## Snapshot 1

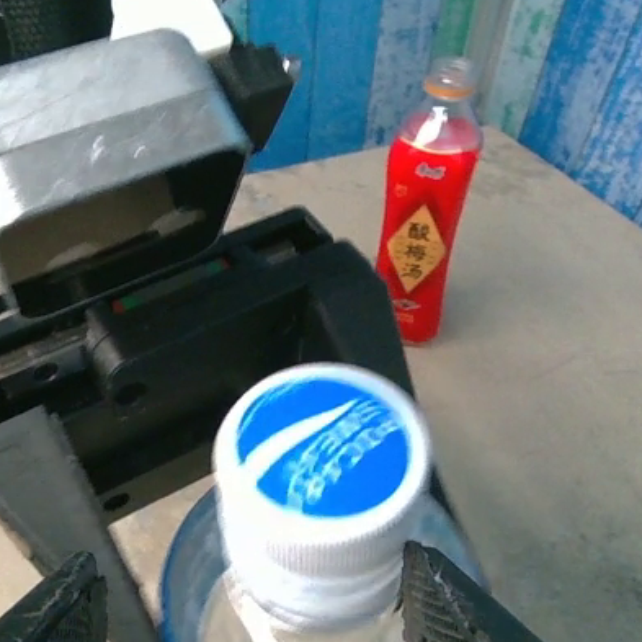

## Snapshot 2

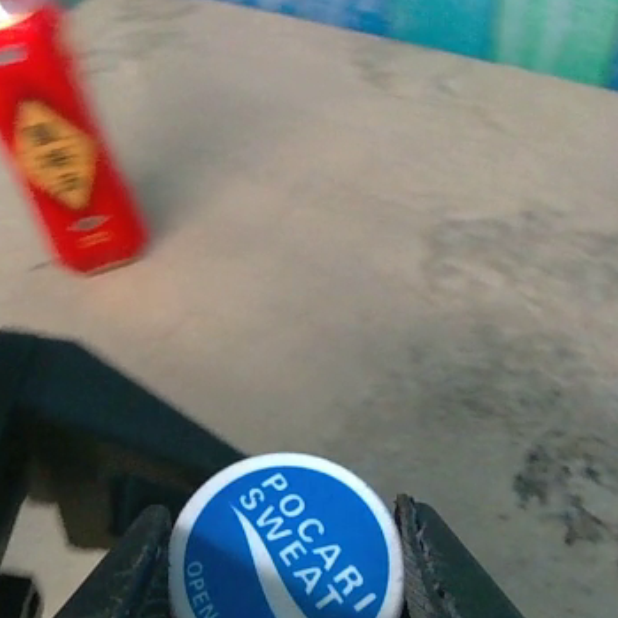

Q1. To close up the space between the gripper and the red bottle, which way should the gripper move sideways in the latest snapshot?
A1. left

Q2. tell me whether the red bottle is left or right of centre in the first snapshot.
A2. right

